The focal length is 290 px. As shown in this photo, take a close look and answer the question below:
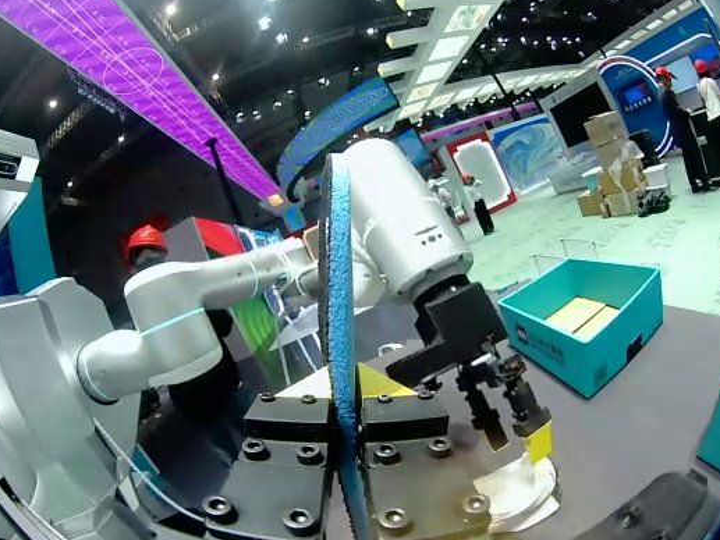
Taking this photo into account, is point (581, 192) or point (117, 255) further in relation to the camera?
point (117, 255)

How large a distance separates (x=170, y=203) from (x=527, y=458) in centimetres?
829.8

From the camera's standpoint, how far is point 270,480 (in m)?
0.063

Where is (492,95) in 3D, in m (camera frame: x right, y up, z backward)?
(4.435, 5.671, -7.775)

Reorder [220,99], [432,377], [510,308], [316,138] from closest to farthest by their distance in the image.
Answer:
1. [432,377]
2. [510,308]
3. [220,99]
4. [316,138]

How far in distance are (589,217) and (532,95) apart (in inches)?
275.10

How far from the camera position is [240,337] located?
16.557 feet

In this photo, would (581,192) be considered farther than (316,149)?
No

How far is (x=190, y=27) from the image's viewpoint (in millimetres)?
3543

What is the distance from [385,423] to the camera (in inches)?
3.15

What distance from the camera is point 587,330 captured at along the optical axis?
1.932 ft

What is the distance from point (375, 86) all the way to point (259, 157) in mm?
4000

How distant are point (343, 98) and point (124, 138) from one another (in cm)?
591.5

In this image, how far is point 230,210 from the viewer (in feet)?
24.366

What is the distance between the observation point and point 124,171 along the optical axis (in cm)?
571.5

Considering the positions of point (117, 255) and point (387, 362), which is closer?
point (387, 362)

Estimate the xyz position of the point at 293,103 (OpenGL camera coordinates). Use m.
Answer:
(-1.820, 4.614, -7.122)

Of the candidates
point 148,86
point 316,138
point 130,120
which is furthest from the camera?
point 316,138

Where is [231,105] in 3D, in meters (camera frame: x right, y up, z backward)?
(-3.262, 4.235, -6.219)

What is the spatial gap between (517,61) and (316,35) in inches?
261.88

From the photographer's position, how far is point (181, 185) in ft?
22.070

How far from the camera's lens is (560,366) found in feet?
1.621

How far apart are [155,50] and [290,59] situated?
128.00 inches
